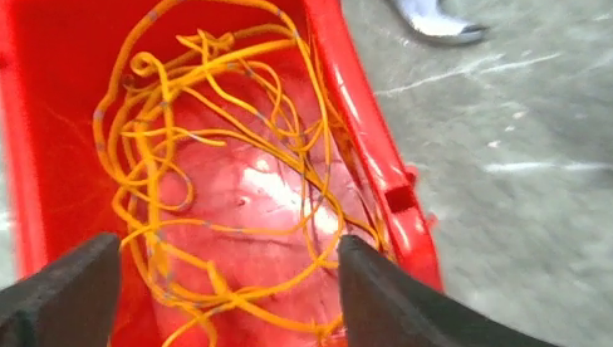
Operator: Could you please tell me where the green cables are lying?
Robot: The cables are orange-yellow, not green; they're in the red bin.
Operator: Does the red plastic bin at column 50, row 54 lie beyond 28 cm of the camera? (Y/N)
Robot: N.
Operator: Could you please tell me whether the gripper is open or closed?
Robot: The gripper is open, with its two fingers apart.
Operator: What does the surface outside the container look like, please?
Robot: Grey with pale, marble-like streaks
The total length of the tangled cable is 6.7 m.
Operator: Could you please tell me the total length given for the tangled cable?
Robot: 6.7 m
